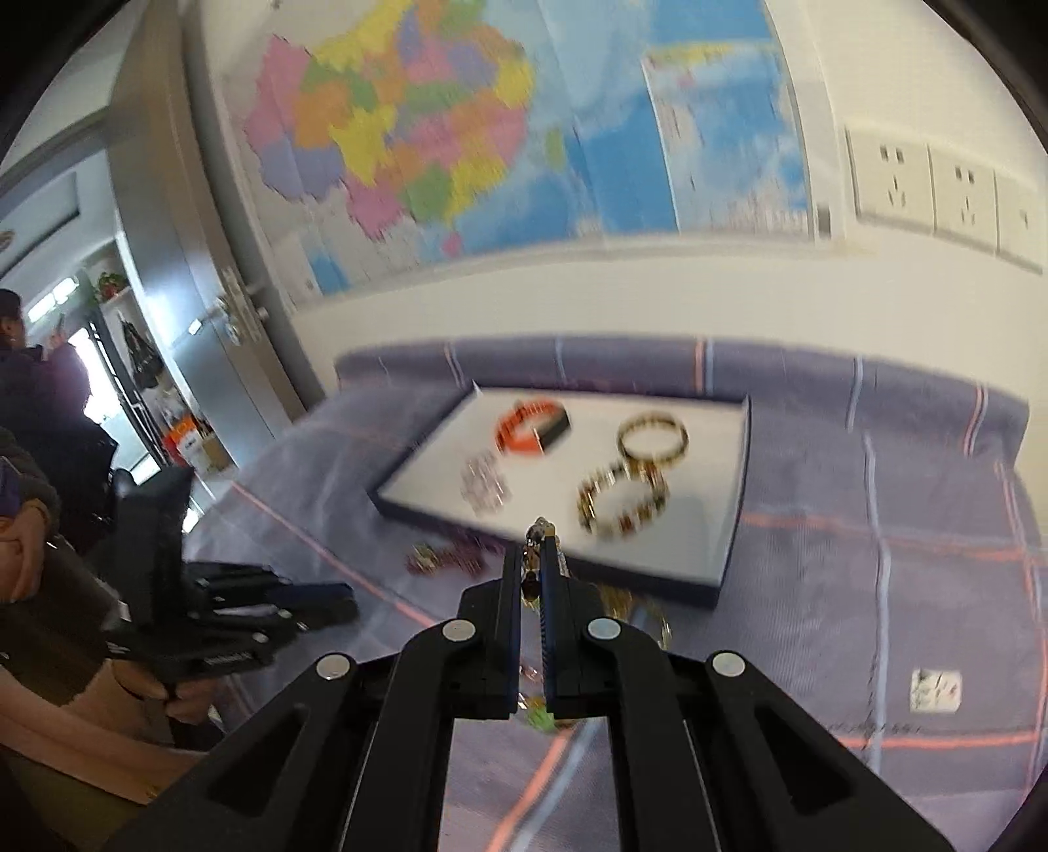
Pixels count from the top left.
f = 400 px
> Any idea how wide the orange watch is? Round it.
roughly 7 centimetres
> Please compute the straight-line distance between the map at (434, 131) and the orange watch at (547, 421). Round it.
roughly 37 centimetres
